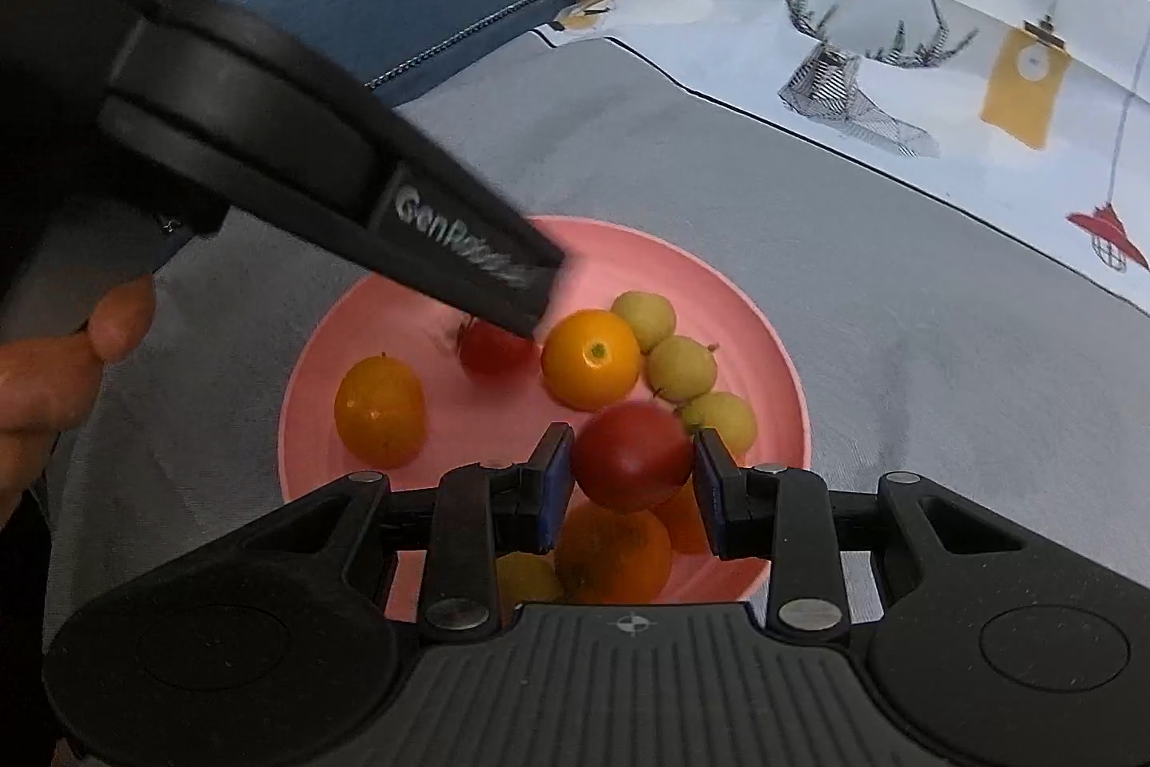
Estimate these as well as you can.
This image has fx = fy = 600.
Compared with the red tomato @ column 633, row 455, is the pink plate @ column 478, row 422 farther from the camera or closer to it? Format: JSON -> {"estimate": "farther"}
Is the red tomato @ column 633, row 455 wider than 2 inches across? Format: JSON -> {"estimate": false}
